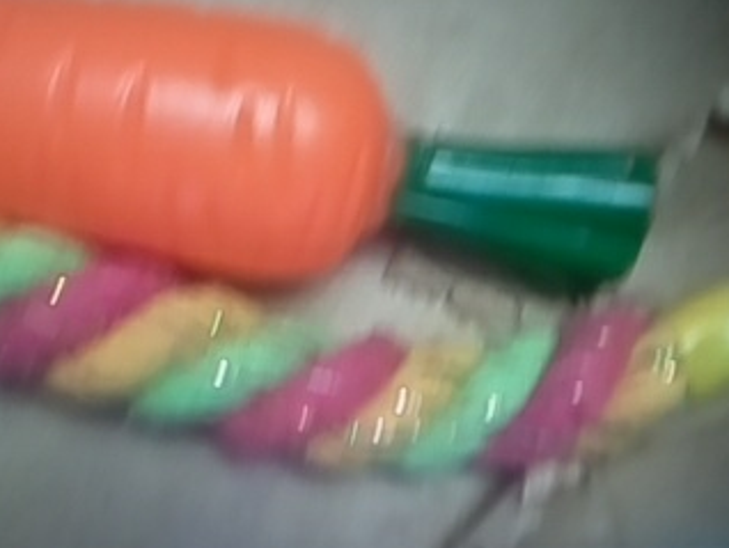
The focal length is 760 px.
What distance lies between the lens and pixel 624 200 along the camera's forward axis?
3.58 inches

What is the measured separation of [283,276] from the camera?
0.09 m

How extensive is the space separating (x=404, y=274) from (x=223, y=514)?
0.130 feet

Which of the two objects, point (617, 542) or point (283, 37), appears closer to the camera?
point (283, 37)

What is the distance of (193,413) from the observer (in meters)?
0.08

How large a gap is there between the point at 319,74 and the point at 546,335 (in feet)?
0.13

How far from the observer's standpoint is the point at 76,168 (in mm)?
76

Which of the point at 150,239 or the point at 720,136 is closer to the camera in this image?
the point at 150,239

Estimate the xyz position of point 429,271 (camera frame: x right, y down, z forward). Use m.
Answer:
(0.009, 0.000, 0.103)

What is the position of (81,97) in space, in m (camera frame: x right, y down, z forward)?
(-0.028, -0.018, 0.075)

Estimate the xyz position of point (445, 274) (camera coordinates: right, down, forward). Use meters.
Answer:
(0.011, 0.000, 0.103)

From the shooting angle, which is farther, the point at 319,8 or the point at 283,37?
the point at 319,8

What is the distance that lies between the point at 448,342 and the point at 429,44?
41 mm

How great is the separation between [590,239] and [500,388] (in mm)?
21

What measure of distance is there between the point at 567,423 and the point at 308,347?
0.03 metres

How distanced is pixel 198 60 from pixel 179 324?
0.03m

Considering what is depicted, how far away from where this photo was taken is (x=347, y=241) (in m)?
0.08

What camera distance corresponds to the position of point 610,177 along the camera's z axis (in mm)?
91

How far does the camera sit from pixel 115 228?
80 mm

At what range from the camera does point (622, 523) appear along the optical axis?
0.10 m

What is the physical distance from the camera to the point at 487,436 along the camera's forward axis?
0.293 ft
